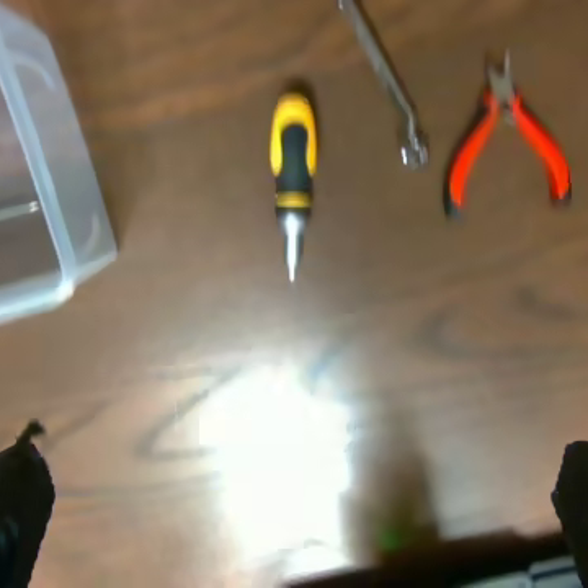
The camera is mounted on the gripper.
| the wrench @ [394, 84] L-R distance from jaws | right: 6.1 cm |
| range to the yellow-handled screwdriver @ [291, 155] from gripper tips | 27.1 cm |
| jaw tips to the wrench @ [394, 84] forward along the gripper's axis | 30.4 cm |
